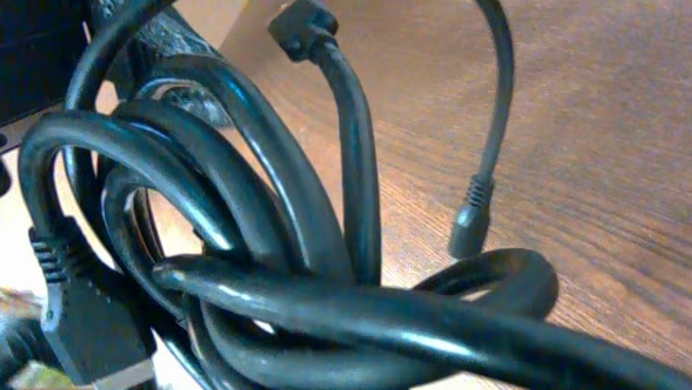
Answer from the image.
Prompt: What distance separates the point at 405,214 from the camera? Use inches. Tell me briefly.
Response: Measured from the camera, the point at 405,214 is 12.2in away.

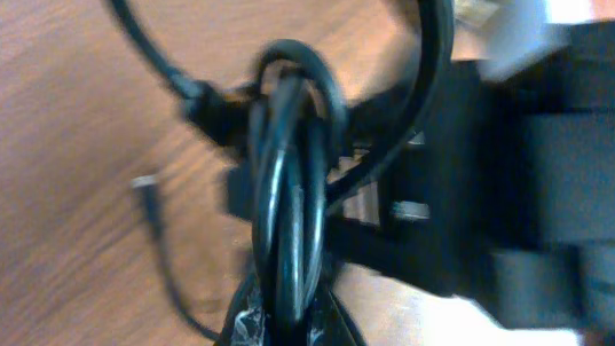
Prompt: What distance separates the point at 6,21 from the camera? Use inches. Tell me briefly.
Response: Measured from the camera, the point at 6,21 is 10.9in away.

